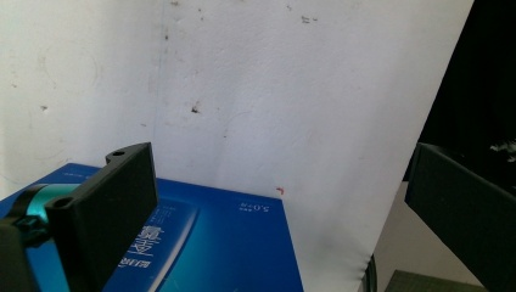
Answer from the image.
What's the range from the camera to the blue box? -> 223 millimeters
